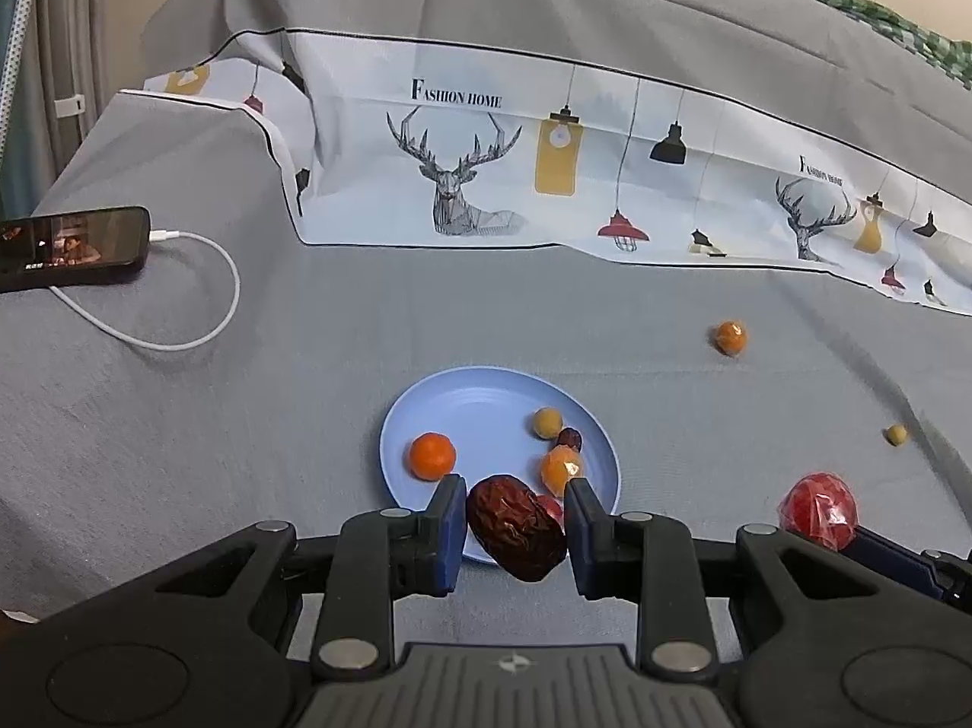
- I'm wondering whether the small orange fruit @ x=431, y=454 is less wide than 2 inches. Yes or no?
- Yes.
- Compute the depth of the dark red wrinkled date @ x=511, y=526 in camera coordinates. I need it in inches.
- 5.0 inches.
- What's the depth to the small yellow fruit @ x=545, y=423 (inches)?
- 19.3 inches.
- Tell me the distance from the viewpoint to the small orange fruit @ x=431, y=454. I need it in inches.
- 16.9 inches.
